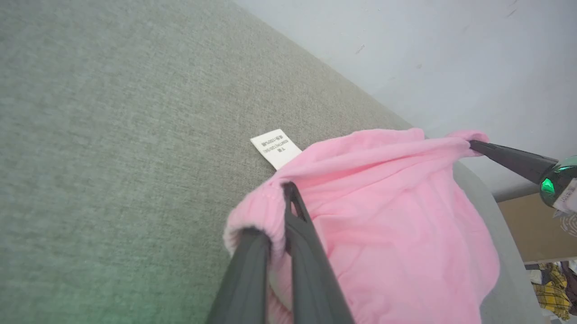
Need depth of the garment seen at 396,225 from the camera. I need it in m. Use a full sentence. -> In camera coordinates, the garment seen at 396,225 has a depth of 0.164 metres.
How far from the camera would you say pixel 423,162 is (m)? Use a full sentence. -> The distance between the lens and pixel 423,162 is 0.215 metres.
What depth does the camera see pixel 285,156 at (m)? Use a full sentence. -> In camera coordinates, pixel 285,156 has a depth of 0.149 metres.
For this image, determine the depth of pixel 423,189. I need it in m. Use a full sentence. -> The distance between the lens and pixel 423,189 is 0.207 metres.
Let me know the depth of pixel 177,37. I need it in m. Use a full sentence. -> In camera coordinates, pixel 177,37 has a depth of 0.150 metres.
